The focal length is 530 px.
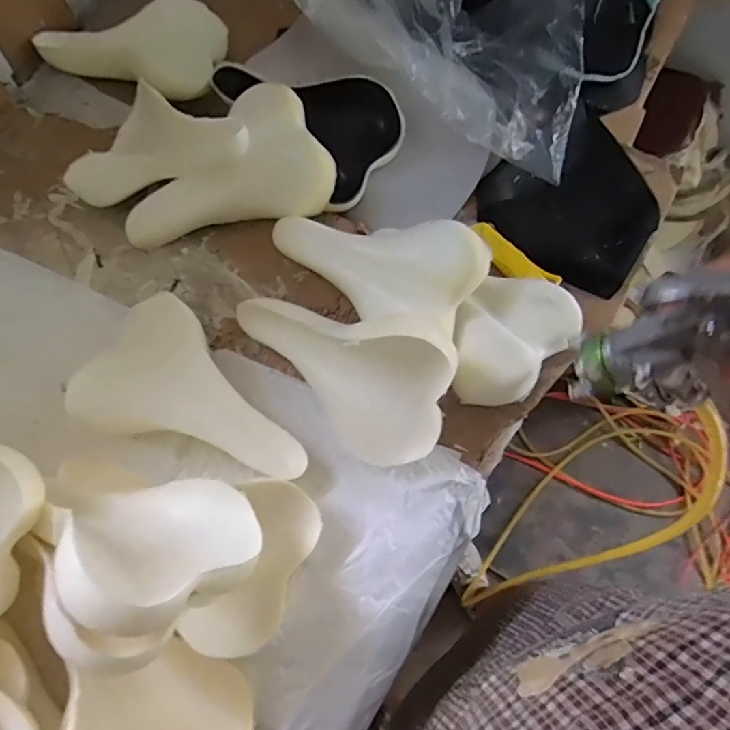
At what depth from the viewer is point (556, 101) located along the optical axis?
70.9cm

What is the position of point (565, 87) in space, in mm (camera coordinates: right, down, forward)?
(251, -348, 679)

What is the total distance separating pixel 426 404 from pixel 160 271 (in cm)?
36.8

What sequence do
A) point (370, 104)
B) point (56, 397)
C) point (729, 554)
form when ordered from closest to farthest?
point (56, 397) < point (370, 104) < point (729, 554)

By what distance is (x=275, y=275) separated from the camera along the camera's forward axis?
647 millimetres

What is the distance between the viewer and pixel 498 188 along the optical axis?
68.4cm

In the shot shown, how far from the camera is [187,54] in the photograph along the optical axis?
70.5 centimetres

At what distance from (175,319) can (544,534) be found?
1036 mm

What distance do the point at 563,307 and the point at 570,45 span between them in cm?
37.9

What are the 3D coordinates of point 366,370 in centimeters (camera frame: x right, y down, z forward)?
(0.2, 0.5, 52.9)

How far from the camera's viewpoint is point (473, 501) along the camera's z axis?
0.583 meters

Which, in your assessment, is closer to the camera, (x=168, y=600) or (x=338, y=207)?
(x=168, y=600)

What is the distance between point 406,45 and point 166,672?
719mm

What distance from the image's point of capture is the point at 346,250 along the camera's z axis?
1.904 ft

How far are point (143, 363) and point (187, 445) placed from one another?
0.330ft

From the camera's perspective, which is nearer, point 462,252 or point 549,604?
point 462,252

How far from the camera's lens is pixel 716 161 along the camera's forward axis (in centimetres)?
116.9

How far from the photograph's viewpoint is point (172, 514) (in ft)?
1.527

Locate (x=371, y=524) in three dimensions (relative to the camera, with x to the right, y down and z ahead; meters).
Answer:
(0.007, 0.166, 0.552)

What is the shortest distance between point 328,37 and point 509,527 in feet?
3.496

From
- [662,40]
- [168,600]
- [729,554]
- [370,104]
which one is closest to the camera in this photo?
[168,600]

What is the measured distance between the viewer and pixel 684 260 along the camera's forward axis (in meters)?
1.333

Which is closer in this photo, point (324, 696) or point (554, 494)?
point (324, 696)
